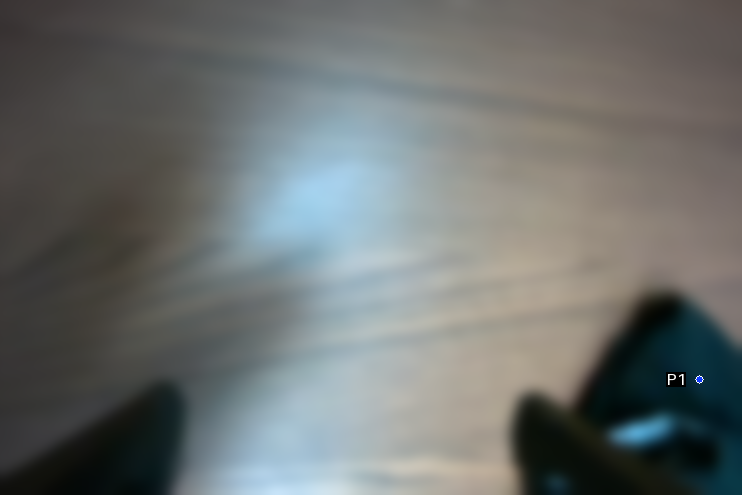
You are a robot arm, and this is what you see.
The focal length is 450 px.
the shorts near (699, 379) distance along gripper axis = 160 millimetres.
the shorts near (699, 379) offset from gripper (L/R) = 236 millimetres right.
